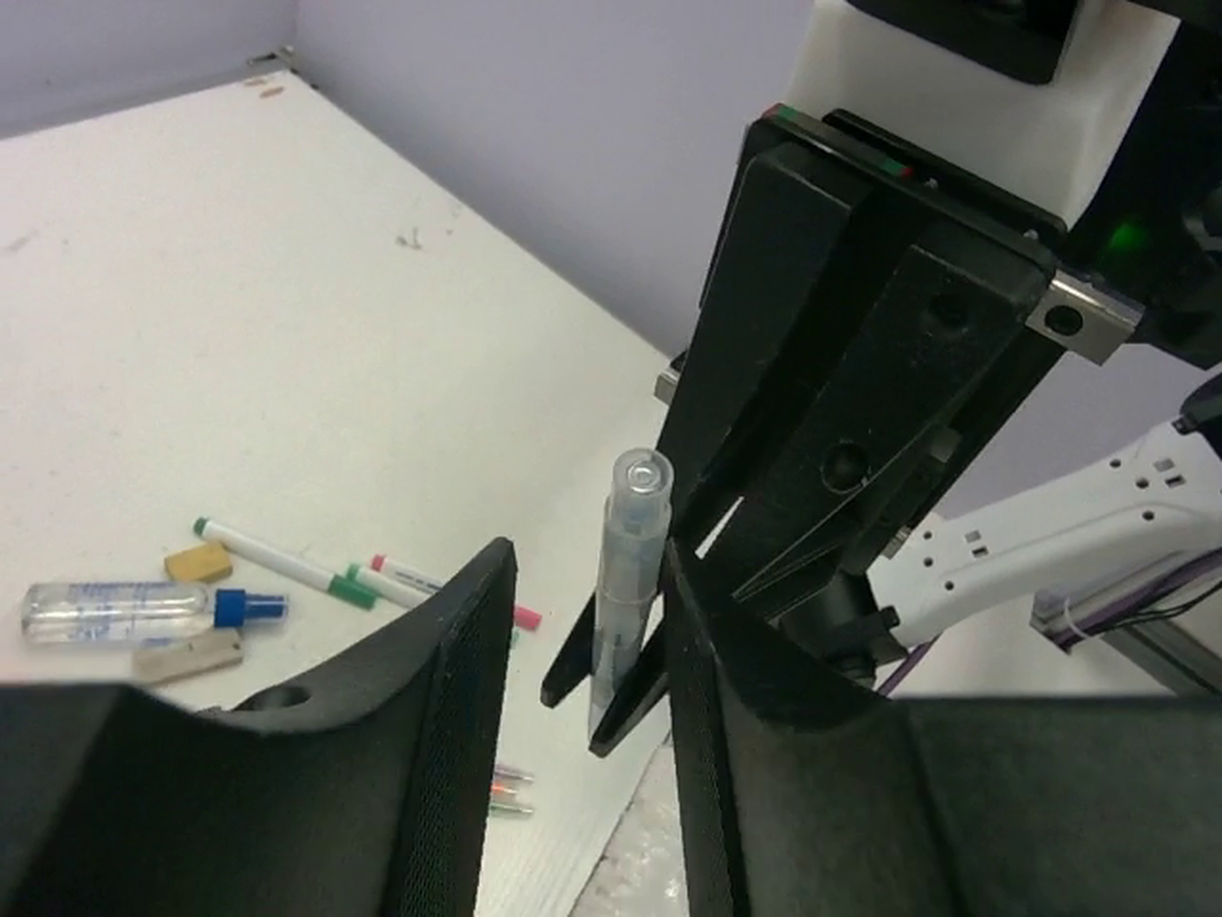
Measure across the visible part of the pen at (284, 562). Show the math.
True span ≈ 12.2 cm
Opposite edges: (196, 525), (375, 602)
Apparent span = sqrt((375 - 196)^2 + (602 - 525)^2) = 195 px
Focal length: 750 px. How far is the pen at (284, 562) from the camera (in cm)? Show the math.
Depth = focal length * true span / apparent span = 750 * 12.2 / 195 = 46.9 cm
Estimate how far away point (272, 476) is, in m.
0.519
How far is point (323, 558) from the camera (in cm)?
49.9
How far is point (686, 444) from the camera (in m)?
0.150
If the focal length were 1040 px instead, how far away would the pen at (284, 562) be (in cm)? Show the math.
Depth = focal length * true span / apparent span = 1040 * 12.2 / 195 = 65.1 cm
